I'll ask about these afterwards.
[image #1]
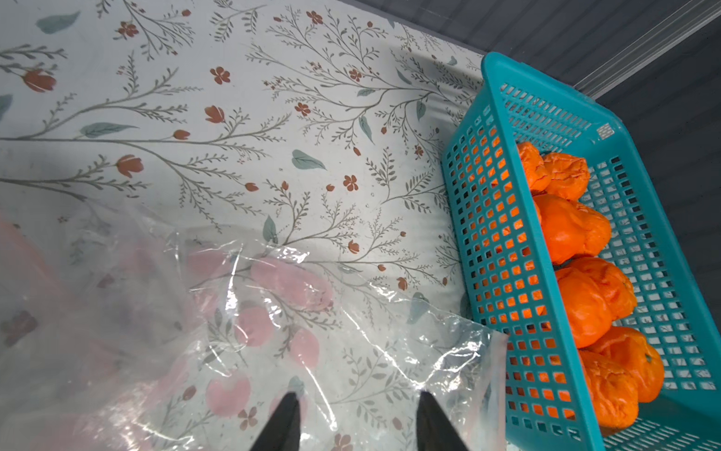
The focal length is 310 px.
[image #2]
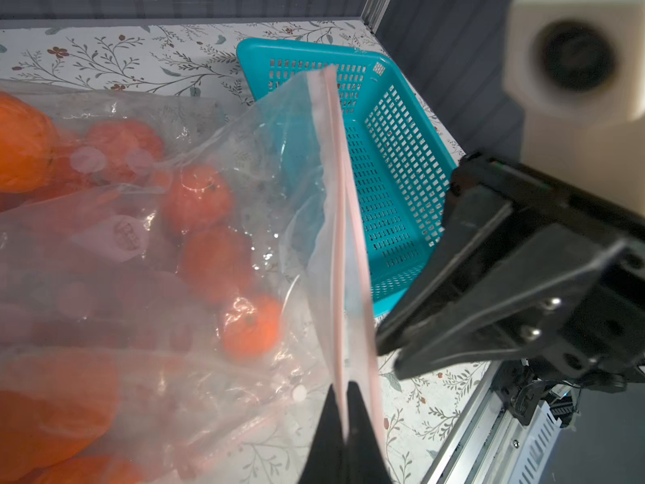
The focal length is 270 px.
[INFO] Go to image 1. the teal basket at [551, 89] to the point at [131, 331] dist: 42 centimeters
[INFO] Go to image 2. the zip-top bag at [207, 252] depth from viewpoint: 26 centimeters
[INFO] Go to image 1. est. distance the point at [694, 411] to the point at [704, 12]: 64 centimeters
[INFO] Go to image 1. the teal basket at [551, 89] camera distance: 34 centimeters
